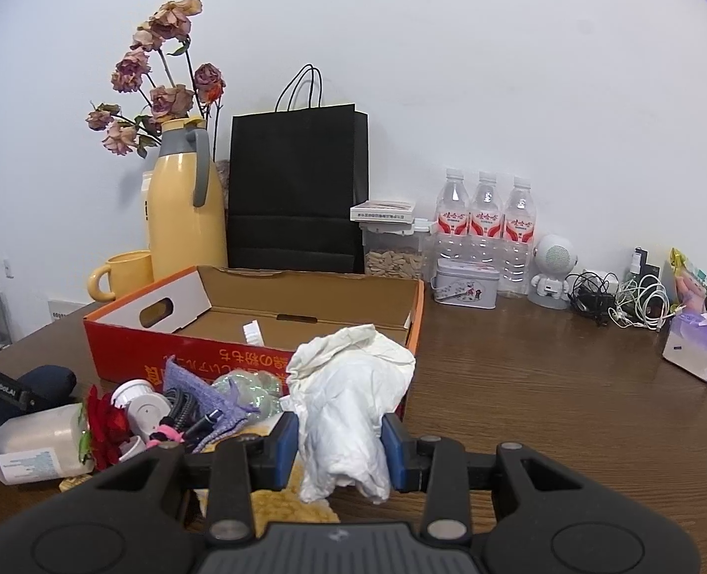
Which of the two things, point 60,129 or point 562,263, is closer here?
point 562,263

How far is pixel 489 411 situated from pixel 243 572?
313 mm

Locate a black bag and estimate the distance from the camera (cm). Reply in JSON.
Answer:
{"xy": [297, 189], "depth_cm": 63.9}

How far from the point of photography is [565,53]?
53.7cm

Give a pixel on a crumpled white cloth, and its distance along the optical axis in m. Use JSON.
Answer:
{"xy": [350, 388], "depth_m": 0.130}

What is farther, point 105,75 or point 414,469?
point 105,75

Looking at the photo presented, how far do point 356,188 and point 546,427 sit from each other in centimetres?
47.8

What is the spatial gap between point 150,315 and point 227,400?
0.261m

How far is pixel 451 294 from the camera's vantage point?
0.592m

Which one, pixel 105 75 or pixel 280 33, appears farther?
pixel 105 75

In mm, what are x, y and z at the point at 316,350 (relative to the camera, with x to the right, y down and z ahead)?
(-16, 27, 154)

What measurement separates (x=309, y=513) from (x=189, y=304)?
1.331 ft

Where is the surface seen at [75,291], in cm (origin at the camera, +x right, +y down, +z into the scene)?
(-95.5, -1.8, 101.8)

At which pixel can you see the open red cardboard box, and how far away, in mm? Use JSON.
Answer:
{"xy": [220, 358], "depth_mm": 276}

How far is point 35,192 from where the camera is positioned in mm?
966

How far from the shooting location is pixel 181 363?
0.288 metres

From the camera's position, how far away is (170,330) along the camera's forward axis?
1.433 ft

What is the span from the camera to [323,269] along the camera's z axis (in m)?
0.657

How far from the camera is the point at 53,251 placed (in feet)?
3.296

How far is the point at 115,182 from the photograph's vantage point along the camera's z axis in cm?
86.3
